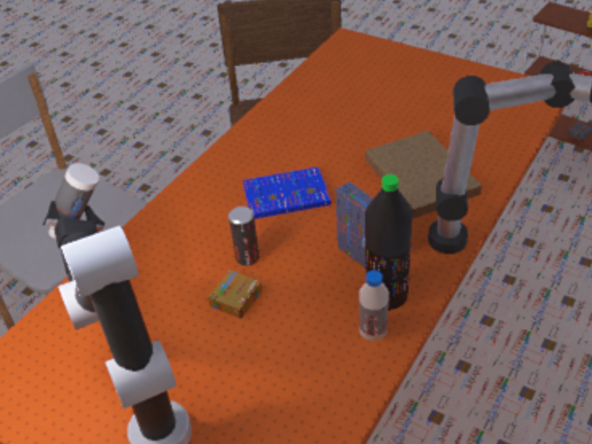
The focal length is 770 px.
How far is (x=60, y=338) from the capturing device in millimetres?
1566

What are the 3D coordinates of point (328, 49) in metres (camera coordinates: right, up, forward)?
(0.101, 0.527, 2.329)

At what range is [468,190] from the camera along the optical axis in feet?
5.823

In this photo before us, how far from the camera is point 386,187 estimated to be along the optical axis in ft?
4.522

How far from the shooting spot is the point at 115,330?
1191 millimetres

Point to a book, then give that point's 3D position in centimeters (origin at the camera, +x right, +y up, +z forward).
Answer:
(287, 192), at (-2.0, 7.1, 182.9)

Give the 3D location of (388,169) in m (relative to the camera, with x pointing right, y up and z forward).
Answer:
(0.224, 0.127, 1.844)

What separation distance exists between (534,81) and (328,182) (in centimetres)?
58.1

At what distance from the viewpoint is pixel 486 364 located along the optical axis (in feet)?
8.097

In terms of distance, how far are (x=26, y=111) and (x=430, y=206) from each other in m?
1.347

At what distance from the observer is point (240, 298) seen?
1.572m

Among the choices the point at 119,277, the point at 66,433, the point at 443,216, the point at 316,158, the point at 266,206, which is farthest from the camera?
the point at 316,158

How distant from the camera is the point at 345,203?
1.585 meters

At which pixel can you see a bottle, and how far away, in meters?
[390,240], 1.427 meters

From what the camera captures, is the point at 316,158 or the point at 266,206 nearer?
the point at 266,206

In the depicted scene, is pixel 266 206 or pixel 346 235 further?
pixel 266 206

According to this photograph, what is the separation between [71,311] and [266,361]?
384mm

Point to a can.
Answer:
(243, 235)

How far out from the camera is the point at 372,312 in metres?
1.451

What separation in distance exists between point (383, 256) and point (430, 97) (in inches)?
31.44
